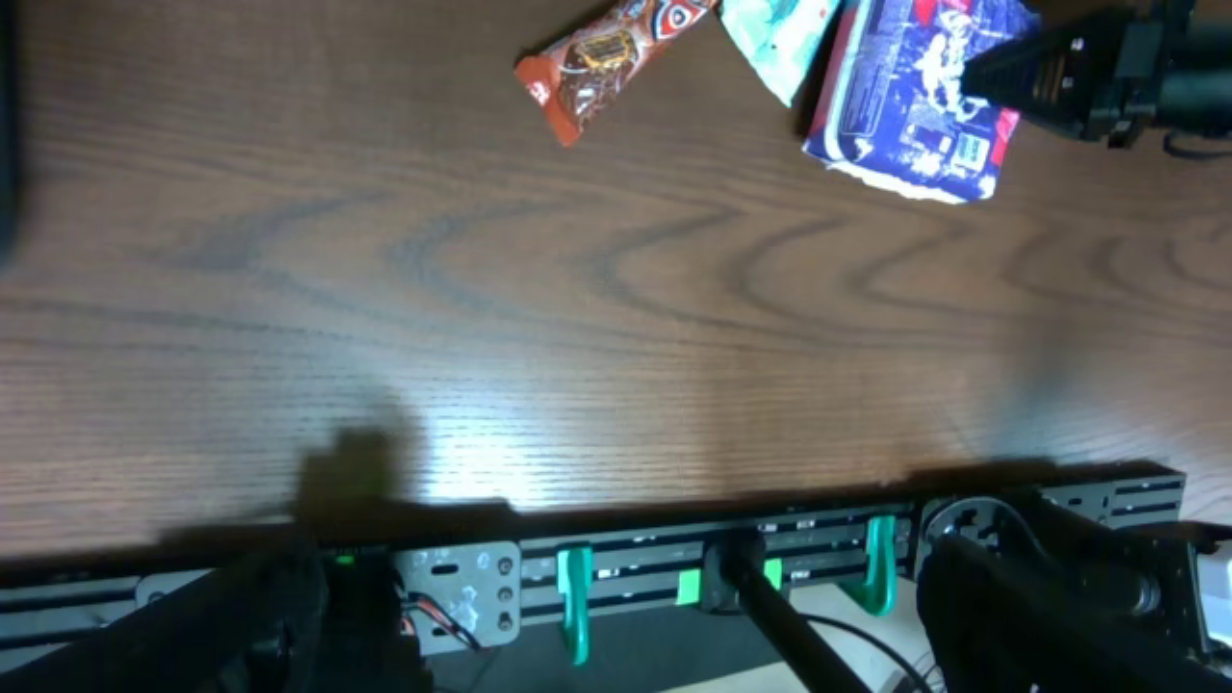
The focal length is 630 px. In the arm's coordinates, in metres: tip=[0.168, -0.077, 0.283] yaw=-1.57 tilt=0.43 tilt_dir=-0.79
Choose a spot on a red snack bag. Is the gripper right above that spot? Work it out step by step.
Red snack bag: at (574, 76)
Spot straight below the gripper: (467, 327)
Gap right in the picture ~ 0.061 m
Gap up in the picture ~ 0.143 m
Picture right, in the arm's axes = (cos(yaw), sin(yaw)) = (cos(-1.57), sin(-1.57)) = (0.001, -1.000)
Picture up, in the arm's axes = (-sin(yaw), cos(yaw)) = (1.000, 0.001)
Move = gap right * picture right + gap up * picture up = 0.061 * (0.001, -1.000) + 0.143 * (1.000, 0.001) = (0.143, -0.061) m
Target = tip + move = (0.168, -0.077) + (0.143, -0.061) = (0.311, -0.138) m
Length of the move = sqrt(0.143**2 + (-0.061)**2) = 0.155 m
Lined up (within 0.02 m)? 0.155 >= 0.02, so no
